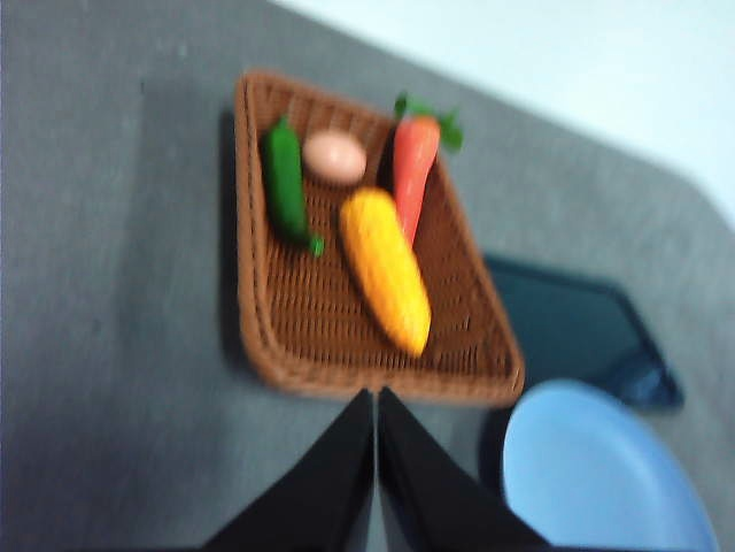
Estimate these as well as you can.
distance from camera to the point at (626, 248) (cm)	73
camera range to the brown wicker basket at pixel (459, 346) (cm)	40
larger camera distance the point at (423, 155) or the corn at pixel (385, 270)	point at (423, 155)
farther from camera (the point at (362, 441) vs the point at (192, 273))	point at (192, 273)
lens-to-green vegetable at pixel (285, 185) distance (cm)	40
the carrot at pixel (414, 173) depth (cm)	46
